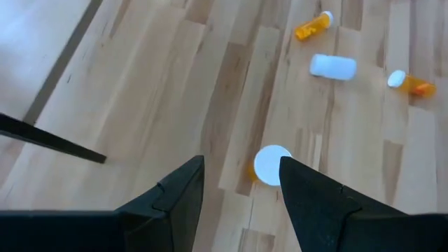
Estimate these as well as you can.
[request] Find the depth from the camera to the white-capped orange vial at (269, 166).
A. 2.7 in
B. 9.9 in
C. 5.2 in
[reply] B
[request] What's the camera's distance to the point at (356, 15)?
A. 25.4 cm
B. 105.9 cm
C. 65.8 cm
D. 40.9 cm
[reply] D
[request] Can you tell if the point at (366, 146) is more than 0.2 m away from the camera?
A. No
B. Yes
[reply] B
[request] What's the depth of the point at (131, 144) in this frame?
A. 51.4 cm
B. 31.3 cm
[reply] B
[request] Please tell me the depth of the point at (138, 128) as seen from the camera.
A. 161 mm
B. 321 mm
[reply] B
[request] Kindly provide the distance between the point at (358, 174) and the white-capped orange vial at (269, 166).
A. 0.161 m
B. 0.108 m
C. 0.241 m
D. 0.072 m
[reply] A
